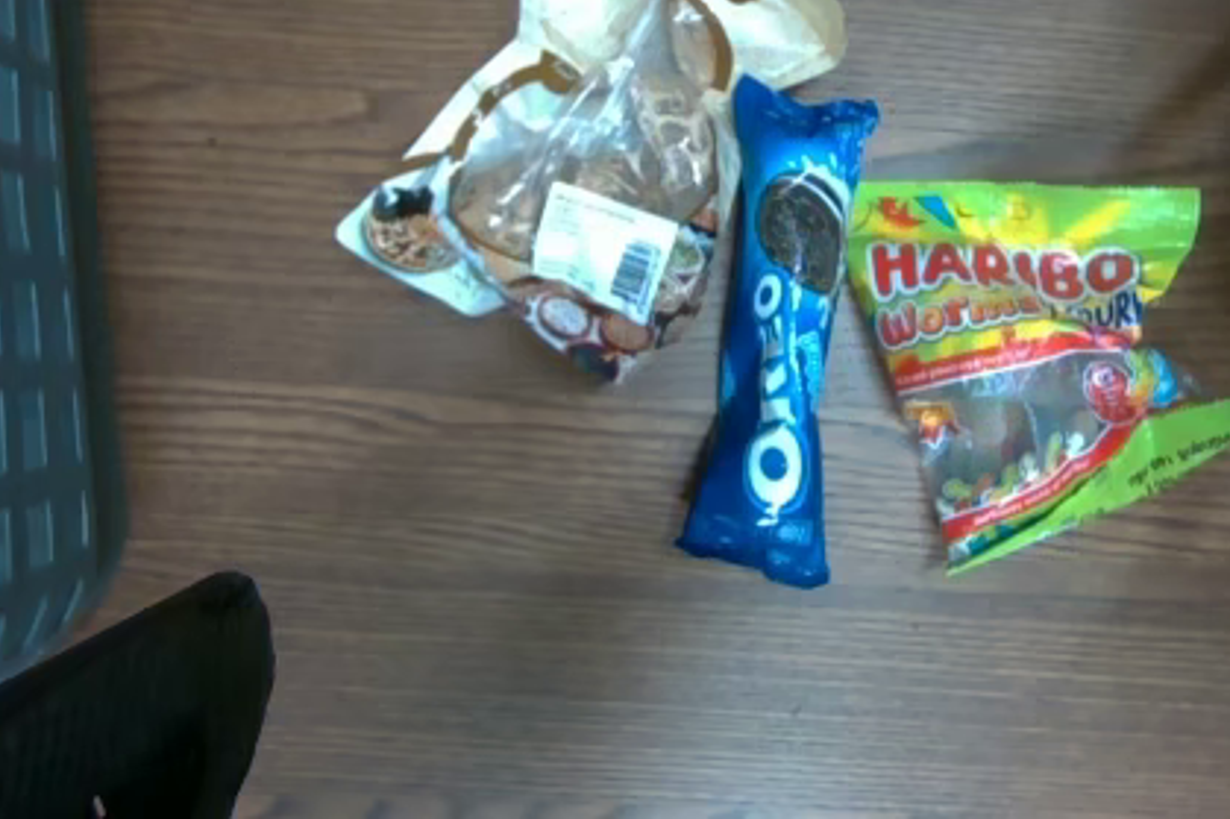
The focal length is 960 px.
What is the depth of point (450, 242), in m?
0.366
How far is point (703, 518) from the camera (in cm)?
36.4
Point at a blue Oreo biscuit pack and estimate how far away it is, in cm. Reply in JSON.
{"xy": [758, 523], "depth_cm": 35.7}
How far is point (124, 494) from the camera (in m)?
0.382
